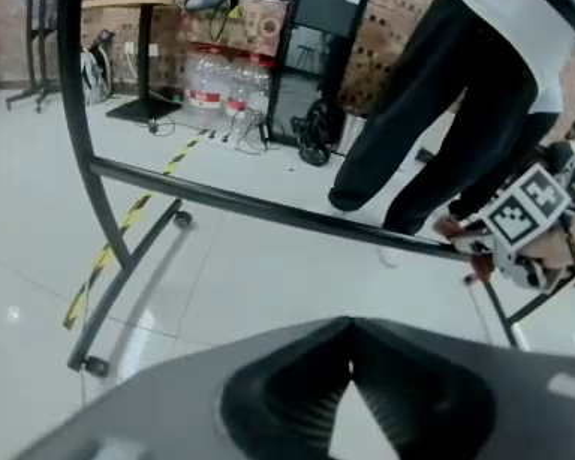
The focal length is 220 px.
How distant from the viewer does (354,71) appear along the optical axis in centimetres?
131.6

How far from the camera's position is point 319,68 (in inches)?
40.87

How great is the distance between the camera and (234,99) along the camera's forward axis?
1185 mm

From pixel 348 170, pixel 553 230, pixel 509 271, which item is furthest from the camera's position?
pixel 348 170

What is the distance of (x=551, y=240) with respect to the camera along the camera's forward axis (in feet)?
0.553

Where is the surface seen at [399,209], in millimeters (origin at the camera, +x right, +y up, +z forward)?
(407, 74, 770)

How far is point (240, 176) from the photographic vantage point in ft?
3.501

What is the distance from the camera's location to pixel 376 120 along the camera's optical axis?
55.7 centimetres

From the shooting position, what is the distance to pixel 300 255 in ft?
2.593

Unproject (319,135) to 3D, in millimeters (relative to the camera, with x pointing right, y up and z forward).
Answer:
(164, 520, 1188)

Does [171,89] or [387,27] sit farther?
[171,89]

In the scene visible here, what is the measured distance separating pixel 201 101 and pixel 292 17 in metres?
0.665

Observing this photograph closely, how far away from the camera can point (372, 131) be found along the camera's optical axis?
58.0cm

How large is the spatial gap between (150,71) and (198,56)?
0.685 m

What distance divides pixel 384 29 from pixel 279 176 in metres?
1.226

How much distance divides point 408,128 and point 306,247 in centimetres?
51.8

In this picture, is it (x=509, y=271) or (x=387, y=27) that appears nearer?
(x=509, y=271)

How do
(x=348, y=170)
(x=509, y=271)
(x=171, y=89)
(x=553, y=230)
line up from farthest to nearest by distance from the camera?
(x=171, y=89), (x=348, y=170), (x=509, y=271), (x=553, y=230)

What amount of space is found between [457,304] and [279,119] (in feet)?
4.283

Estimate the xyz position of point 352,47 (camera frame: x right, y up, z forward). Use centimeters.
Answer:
(29.2, 94.4, 93.5)

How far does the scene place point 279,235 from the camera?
839 mm

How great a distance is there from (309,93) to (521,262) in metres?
1.249

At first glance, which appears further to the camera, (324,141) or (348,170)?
(324,141)
